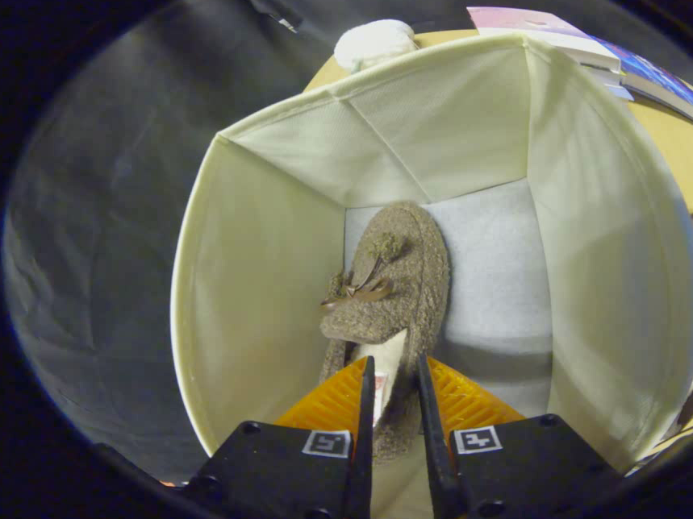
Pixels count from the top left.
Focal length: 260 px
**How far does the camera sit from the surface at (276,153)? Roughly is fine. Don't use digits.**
Seventeen centimetres

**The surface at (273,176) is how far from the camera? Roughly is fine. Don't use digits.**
Nineteen centimetres

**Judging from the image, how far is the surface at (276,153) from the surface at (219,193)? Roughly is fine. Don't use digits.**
Five centimetres

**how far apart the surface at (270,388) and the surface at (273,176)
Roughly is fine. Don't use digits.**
Eighteen centimetres

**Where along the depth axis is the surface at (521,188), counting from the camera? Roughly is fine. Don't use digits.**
Eighteen centimetres

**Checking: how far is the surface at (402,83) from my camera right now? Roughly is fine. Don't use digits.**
Ten centimetres

